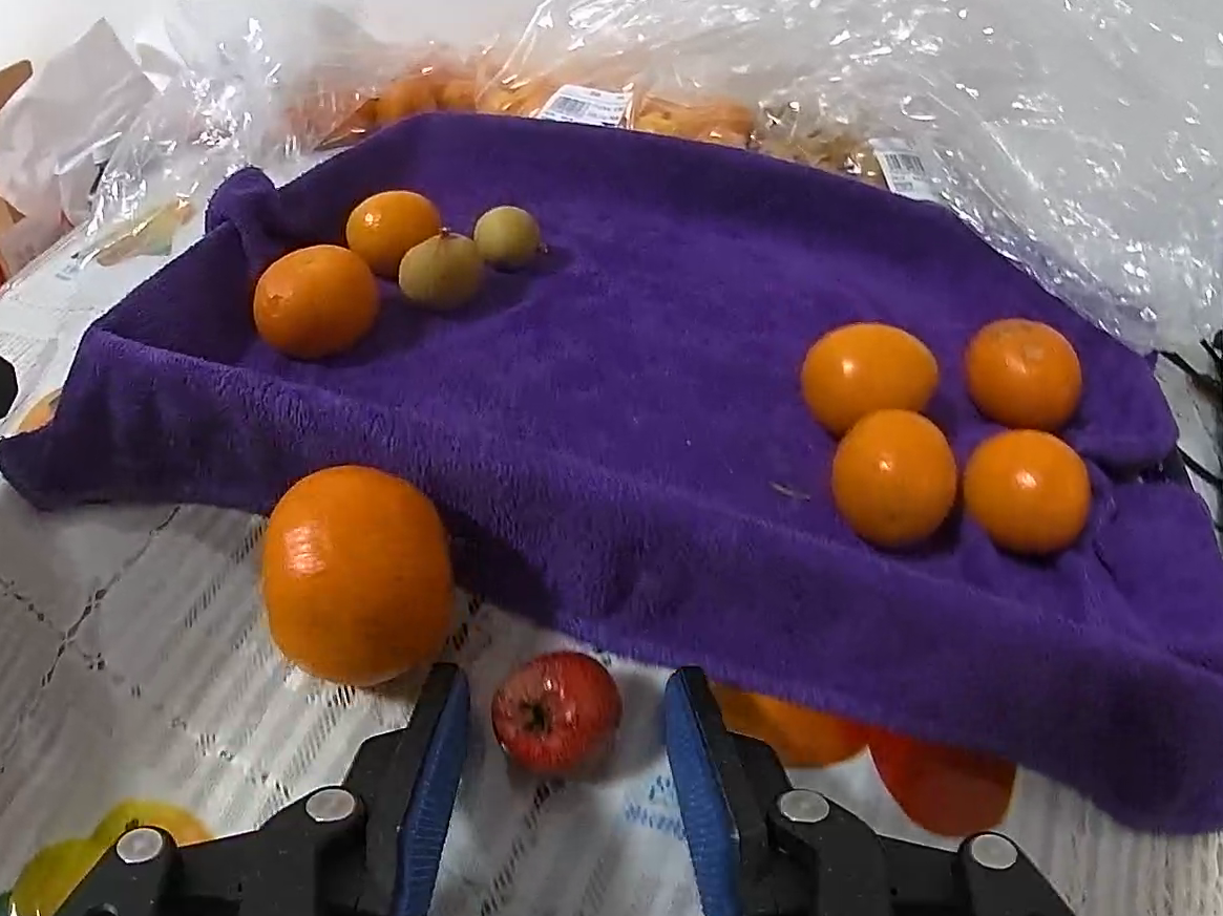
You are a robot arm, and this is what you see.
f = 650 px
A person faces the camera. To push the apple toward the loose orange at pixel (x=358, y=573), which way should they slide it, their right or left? Right
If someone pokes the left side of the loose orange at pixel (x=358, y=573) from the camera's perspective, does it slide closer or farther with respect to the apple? Closer
